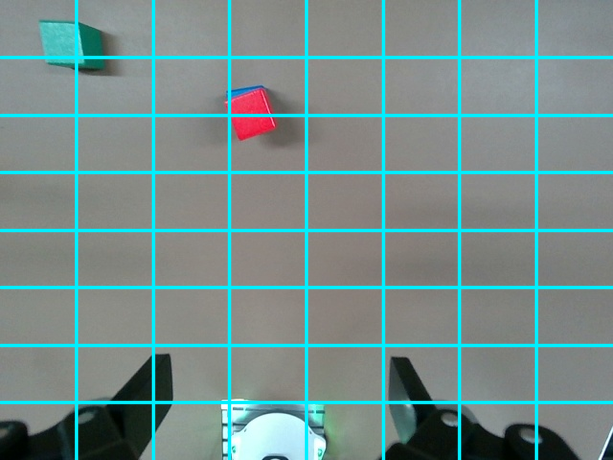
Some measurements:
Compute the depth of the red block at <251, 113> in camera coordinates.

about 18.1 in

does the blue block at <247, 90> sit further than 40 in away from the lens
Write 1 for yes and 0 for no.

0

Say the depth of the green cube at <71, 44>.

about 18.0 in

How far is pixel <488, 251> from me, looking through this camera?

about 23.7 in

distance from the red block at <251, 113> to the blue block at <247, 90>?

about 1.6 in

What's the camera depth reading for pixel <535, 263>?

about 24.0 in

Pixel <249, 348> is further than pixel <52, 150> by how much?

about 4.4 in

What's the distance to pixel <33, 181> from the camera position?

about 22.0 in

